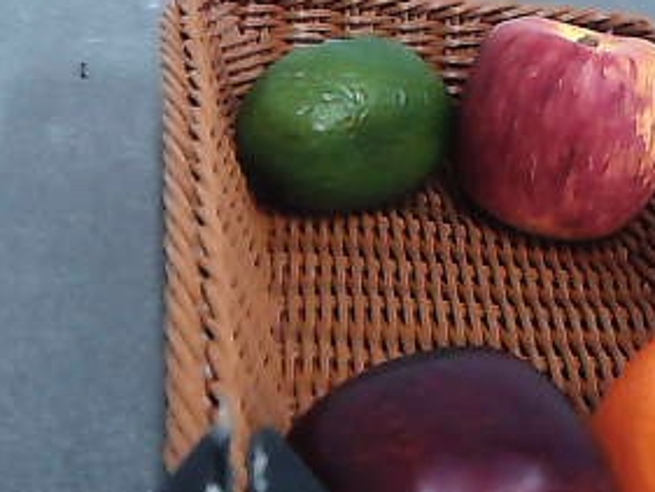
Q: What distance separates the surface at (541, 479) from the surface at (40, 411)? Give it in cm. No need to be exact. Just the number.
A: 14
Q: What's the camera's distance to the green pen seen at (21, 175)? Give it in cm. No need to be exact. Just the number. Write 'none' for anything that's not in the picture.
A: none
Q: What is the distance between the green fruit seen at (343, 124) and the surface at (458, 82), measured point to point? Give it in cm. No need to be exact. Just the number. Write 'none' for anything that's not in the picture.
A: 10
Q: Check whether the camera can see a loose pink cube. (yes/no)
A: no
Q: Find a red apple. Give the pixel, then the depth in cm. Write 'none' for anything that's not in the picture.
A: (569, 124), 34 cm
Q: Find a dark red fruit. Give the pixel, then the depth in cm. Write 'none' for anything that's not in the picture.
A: (476, 488), 20 cm
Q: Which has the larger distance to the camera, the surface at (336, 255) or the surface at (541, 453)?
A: surface at (336, 255)
